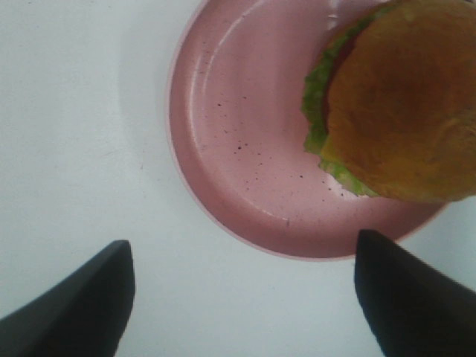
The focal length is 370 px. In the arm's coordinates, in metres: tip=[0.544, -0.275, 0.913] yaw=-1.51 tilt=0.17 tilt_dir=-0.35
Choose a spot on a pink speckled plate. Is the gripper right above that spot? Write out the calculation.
Pink speckled plate: pixel (247, 55)
Where the gripper would land: (224, 174)
Error right in the picture ≈ 0.014 m
Error up in the picture ≈ 0.083 m
Picture right, in the arm's axes = (cos(yaw), sin(yaw)) = (cos(-1.51), sin(-1.51)) = (0.061, -0.998)
Picture up, in the arm's axes = (-sin(yaw), cos(yaw)) = (0.998, 0.061)
Move = error right × picture right + error up × picture up = 0.014 × (0.061, -0.998) + 0.083 × (0.998, 0.061) = (0.084, -0.009) m
New position = tip + move = (0.544, -0.275) + (0.084, -0.009) = (0.628, -0.284) m
Length of the move = √(0.084² + (-0.009)²) = 0.084 m
Lined up (within 0.02 m)? 0.084 ≥ 0.02, so no
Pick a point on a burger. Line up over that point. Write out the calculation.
Burger: pixel (389, 102)
Where the gripper would land: (224, 174)
Error right in the picture ≈ 0.073 m
Error up in the picture ≈ 0.057 m
Picture right, in the arm's axes = (cos(yaw), sin(yaw)) = (cos(-1.51), sin(-1.51)) = (0.061, -0.998)
Picture up, in the arm's axes = (-sin(yaw), cos(yaw)) = (0.998, 0.061)
Move = error right × picture right + error up × picture up = 0.073 × (0.061, -0.998) + 0.057 × (0.998, 0.061) = (0.061, -0.069) m
New position = tip + move = (0.544, -0.275) + (0.061, -0.069) = (0.605, -0.344) m
Length of the move = √(0.061² + (-0.069)²) = 0.092 m
Lined up before moving (within 0.02 m)? 0.092 ≥ 0.02, so no
